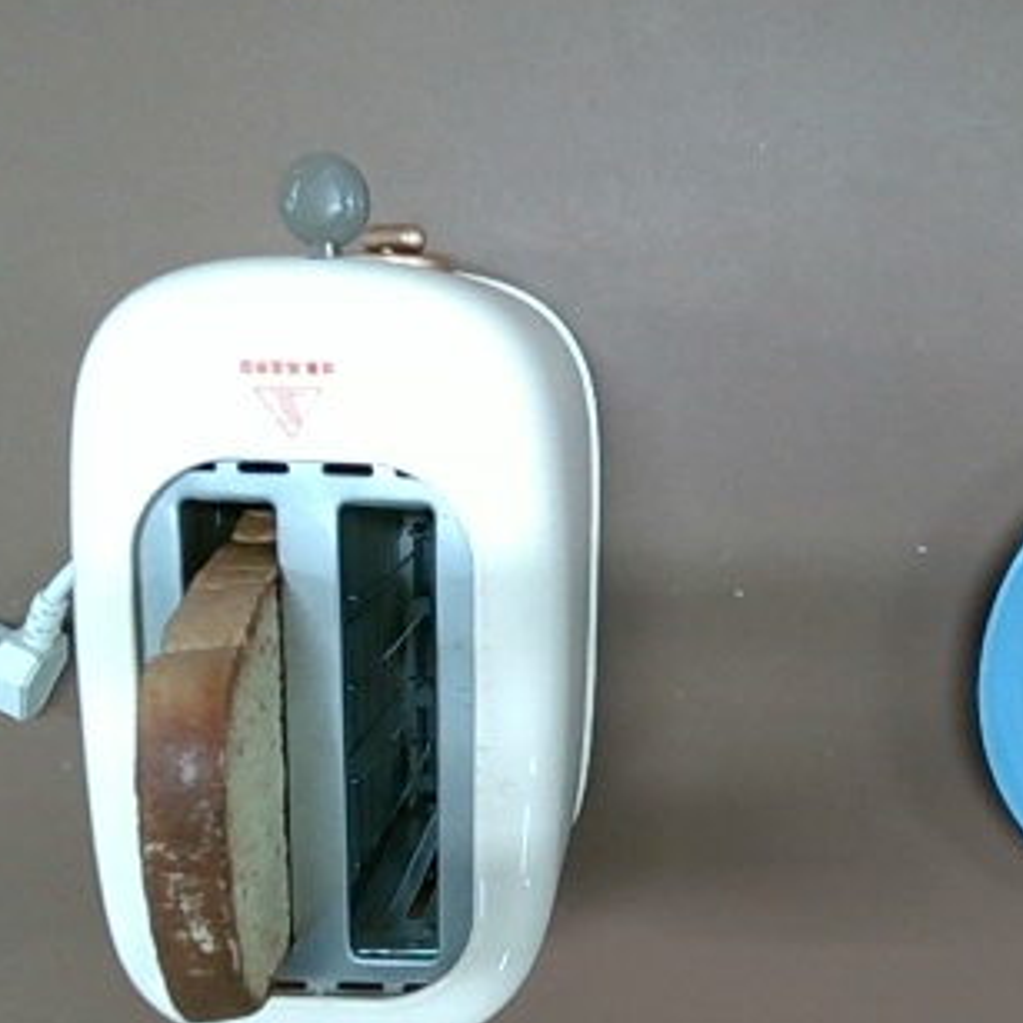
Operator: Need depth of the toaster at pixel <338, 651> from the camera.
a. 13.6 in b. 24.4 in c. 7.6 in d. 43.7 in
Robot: a
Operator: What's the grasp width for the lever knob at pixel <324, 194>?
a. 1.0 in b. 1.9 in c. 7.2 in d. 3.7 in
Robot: a
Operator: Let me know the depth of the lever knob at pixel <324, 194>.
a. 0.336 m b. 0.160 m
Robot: a
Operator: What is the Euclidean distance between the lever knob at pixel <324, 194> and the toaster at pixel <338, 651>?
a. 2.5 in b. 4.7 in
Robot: b
